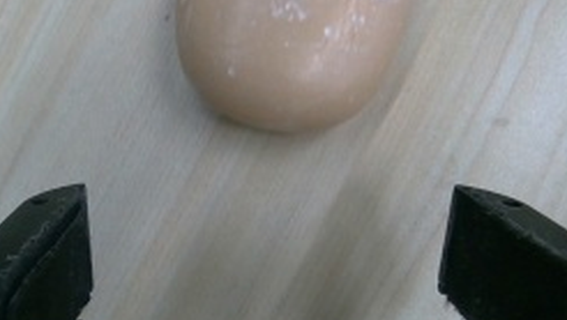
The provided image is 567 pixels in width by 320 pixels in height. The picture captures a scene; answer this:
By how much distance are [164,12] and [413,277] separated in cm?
10.0

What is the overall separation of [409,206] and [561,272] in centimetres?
6.5

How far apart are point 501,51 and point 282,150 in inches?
2.56

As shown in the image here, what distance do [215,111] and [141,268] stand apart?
48mm

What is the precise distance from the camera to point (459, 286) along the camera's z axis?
0.310 ft

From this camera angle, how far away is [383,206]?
0.137 metres

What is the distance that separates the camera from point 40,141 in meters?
0.135

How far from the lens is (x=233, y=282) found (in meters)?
0.132

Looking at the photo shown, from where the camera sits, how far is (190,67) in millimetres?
121

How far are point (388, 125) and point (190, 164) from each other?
0.180 feet

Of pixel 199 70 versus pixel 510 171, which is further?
pixel 510 171

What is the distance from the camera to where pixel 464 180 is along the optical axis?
0.456 feet

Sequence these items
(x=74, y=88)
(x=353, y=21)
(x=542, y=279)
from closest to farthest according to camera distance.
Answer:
(x=542, y=279)
(x=353, y=21)
(x=74, y=88)

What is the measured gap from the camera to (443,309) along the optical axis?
0.134 meters

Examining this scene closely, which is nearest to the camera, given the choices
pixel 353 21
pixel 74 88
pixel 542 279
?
pixel 542 279

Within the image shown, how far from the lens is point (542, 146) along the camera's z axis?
0.463ft

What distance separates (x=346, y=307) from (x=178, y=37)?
0.082 metres

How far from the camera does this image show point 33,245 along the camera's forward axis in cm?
6.9

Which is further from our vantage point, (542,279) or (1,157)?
(1,157)

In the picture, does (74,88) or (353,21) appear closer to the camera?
(353,21)

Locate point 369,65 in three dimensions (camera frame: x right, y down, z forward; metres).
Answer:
(0.020, -0.022, 0.120)

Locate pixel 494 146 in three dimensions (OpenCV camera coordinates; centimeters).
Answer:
(5.5, -0.3, 14.1)

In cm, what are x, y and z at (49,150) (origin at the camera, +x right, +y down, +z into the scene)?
(-6.6, -0.3, 13.4)
